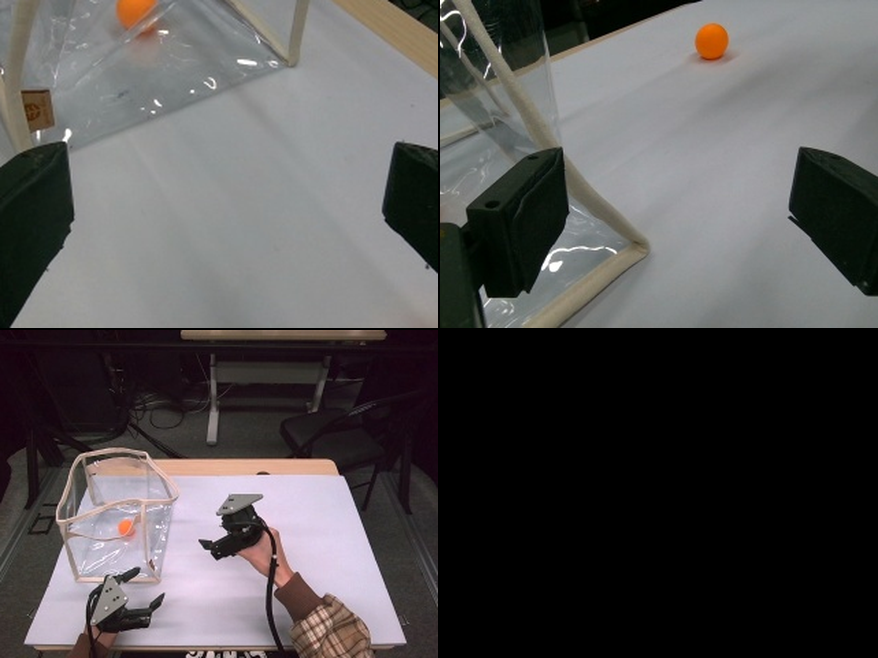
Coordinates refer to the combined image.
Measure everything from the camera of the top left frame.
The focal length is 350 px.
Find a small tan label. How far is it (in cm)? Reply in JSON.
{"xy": [36, 111], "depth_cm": 23.2}
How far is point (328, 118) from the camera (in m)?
0.293
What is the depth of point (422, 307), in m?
0.208
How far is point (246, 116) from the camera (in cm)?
28.9
